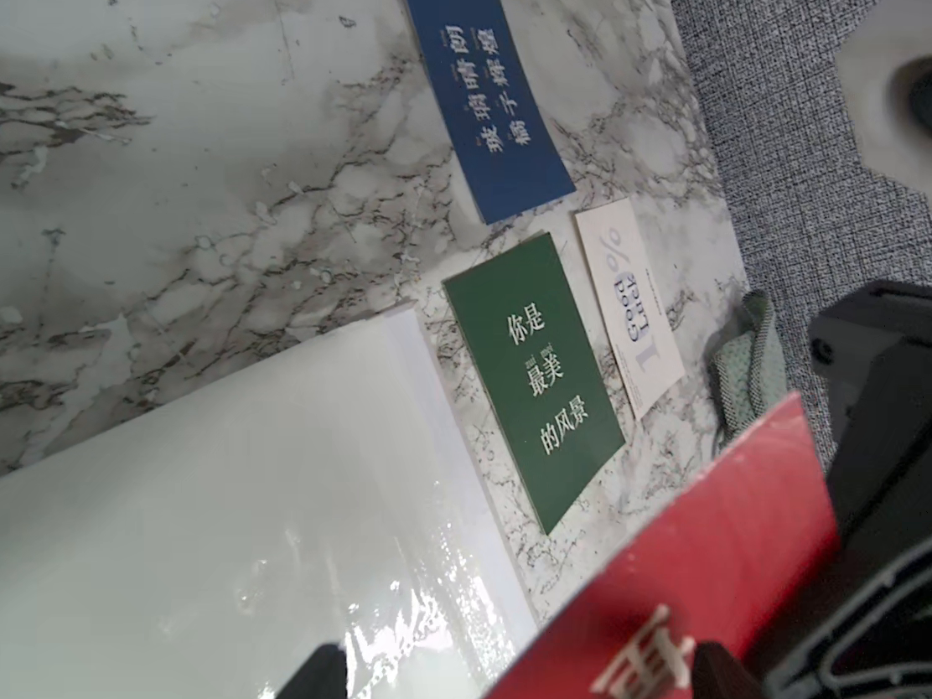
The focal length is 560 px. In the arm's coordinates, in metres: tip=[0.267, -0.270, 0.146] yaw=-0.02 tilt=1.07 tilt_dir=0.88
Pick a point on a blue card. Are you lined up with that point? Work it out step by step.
Blue card: pixel (512, 164)
Going straight down, the gripper lands at: (221, 609)
Error right in the picture: about 0.140 m
Error up in the picture: about 0.215 m
Picture right, in the arm's axes = (cos(yaw), sin(yaw)) = (cos(-0.02), sin(-0.02)) = (1.000, -0.020)
Picture up, in the arm's axes = (-sin(yaw), cos(yaw)) = (0.020, 1.000)
Move = error right * picture right + error up * picture up = 0.140 * (1.000, -0.020) + 0.215 * (0.020, 1.000) = (0.144, 0.212) m
Target = tip + move = (0.267, -0.270) + (0.144, 0.212) = (0.411, -0.058) m
Length of the move = sqrt(0.144^2 + 0.212^2) = 0.256 m
Lined up (within 0.02 m)? 0.256 >= 0.02, so no
